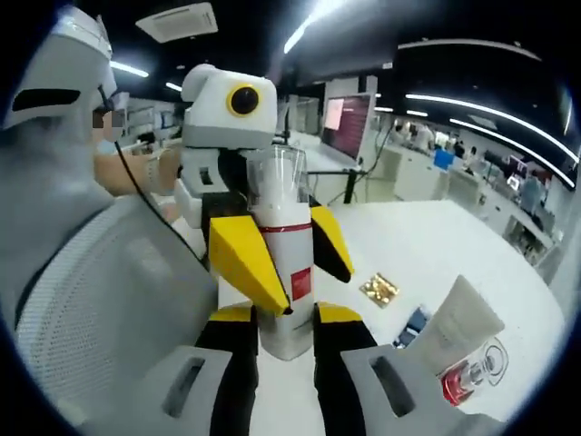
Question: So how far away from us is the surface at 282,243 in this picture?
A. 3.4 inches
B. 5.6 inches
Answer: A.

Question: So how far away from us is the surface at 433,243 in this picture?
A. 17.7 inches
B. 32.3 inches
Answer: A.

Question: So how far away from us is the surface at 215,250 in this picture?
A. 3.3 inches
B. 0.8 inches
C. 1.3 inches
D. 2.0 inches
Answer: A.

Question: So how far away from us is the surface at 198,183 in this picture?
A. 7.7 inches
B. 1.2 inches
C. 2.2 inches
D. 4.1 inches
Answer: D.

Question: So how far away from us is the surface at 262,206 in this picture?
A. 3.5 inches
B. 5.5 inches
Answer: A.

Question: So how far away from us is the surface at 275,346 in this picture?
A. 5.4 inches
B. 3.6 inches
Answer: B.

